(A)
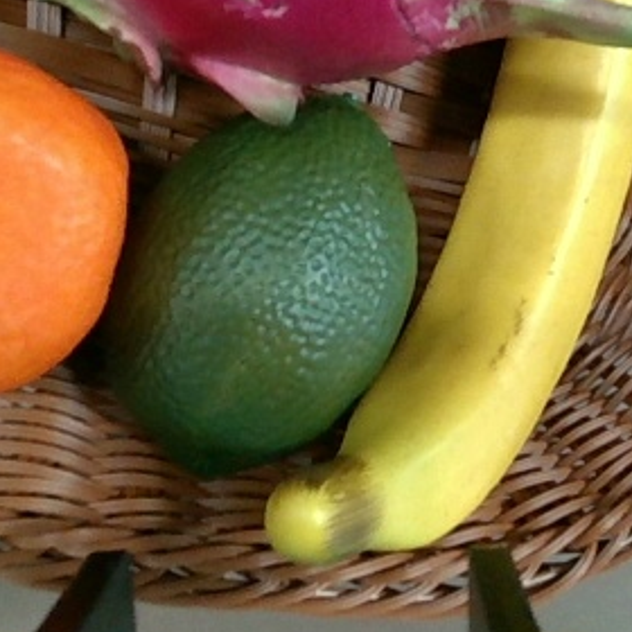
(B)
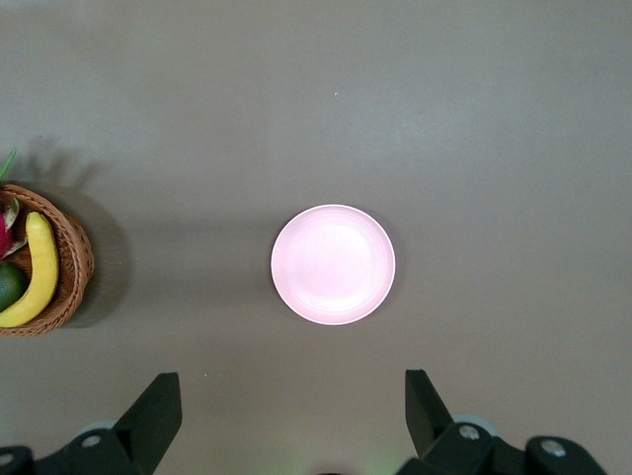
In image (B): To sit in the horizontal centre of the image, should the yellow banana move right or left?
Right.
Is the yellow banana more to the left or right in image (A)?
Right.
